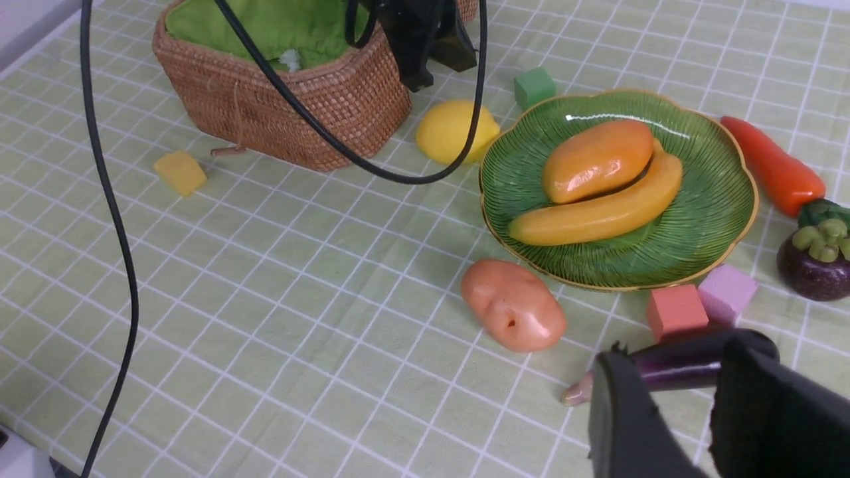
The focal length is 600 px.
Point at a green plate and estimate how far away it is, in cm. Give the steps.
Pixel: (656, 257)
Edges: (481, 202), (752, 179)
Size in pixels = sqrt((752 - 481)^2 + (202 - 179)^2) = 272 px
Real size: about 24.7 cm
Depth = focal length * real size / size in pixels = 600 * 24.7 / 272 = 54.5 cm
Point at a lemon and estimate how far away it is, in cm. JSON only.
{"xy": [447, 120], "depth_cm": 63.6}
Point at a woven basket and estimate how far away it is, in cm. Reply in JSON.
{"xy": [352, 91], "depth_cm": 59.6}
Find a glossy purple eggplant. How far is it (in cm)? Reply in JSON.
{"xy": [677, 364], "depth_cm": 45.7}
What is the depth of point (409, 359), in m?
0.53
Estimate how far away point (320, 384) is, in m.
0.53
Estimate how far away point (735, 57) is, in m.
0.70
